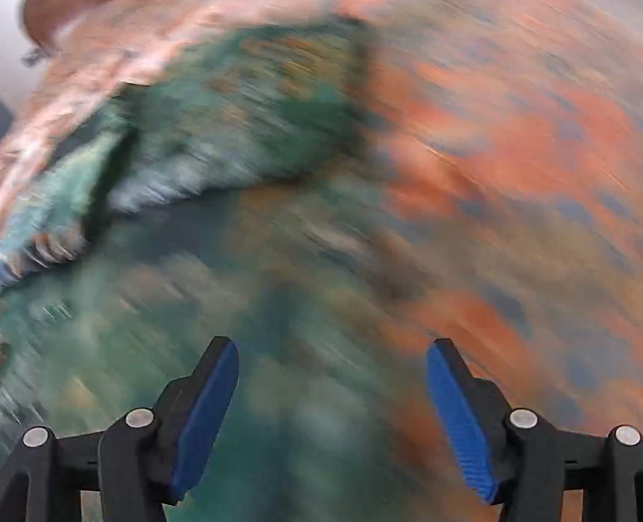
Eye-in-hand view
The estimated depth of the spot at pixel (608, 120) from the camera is 7.3 inches.
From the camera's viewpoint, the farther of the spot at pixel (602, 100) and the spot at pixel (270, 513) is the spot at pixel (602, 100).
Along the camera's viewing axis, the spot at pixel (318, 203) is 8.9 inches out.
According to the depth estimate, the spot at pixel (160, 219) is 11.2 inches from the camera.
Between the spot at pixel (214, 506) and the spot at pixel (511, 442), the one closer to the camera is the spot at pixel (511, 442).
